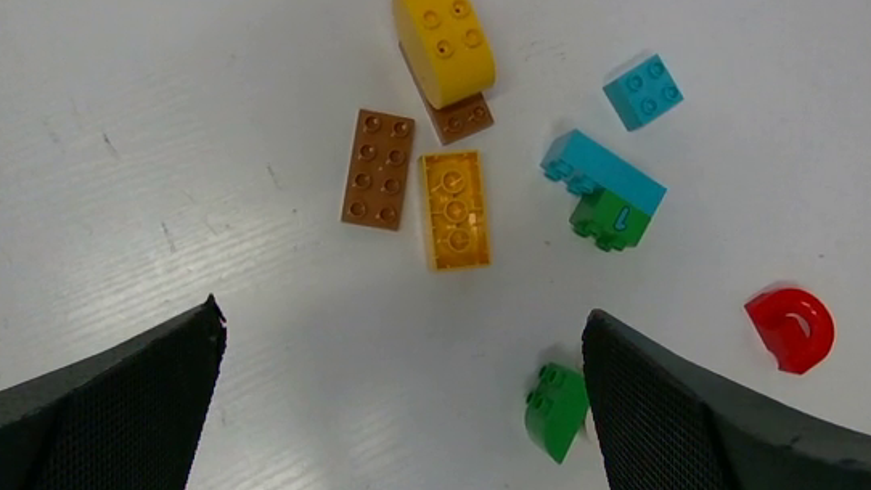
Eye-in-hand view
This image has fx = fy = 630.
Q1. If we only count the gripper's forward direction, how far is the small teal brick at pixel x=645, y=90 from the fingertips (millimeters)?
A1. 220 mm

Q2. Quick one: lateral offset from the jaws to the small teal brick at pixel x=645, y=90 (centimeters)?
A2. 13.1 cm to the right

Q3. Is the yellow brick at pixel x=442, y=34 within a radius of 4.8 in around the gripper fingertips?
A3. No

